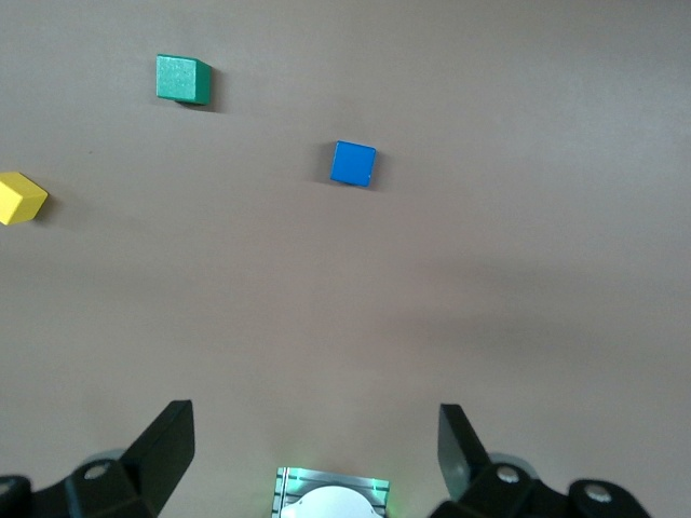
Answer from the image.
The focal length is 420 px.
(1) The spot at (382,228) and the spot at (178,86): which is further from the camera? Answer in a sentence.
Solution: The spot at (382,228) is the more distant one.
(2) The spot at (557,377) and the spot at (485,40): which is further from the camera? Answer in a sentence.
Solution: The spot at (557,377) is the more distant one.
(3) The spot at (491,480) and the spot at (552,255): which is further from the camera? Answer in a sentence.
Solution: The spot at (552,255) is the more distant one.
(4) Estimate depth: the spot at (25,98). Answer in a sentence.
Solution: It's about 56.0 centimeters away.
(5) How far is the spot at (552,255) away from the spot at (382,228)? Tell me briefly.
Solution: Around 25.3 centimeters, point to point.
